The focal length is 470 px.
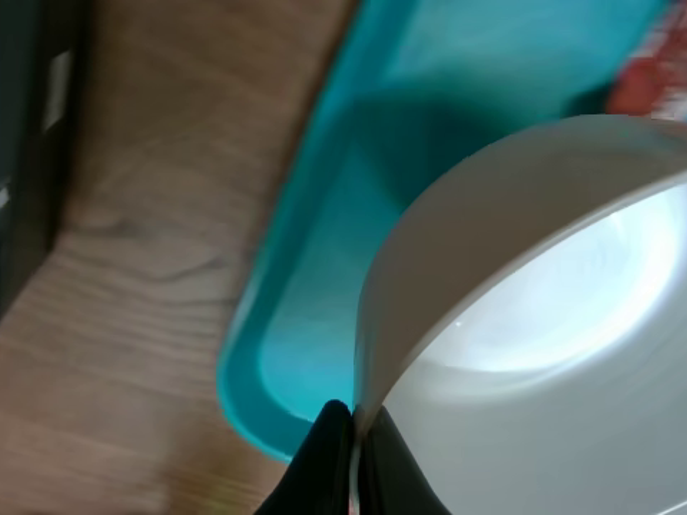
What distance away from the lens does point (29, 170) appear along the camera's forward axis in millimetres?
136

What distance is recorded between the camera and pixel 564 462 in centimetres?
13.7

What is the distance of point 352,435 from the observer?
0.08m

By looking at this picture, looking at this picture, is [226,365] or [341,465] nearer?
[341,465]

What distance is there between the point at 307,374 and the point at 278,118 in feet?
0.36

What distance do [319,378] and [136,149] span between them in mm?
121

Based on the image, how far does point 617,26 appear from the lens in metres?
0.15

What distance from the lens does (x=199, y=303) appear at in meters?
0.20

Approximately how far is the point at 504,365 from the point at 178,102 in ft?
0.46

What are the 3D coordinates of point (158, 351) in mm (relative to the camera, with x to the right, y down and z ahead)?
(-81, 41, 206)

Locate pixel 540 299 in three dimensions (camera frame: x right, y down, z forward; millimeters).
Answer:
(58, 12, 136)

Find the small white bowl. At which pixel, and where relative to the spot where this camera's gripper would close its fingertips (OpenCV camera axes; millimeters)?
[583,315], offset (72, -16, 44)

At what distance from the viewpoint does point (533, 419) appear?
144mm

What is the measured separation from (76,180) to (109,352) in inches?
3.06

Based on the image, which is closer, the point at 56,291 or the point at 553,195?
the point at 553,195

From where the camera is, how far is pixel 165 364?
20.9 cm

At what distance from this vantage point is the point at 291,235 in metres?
0.17

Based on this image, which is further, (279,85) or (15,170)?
(279,85)
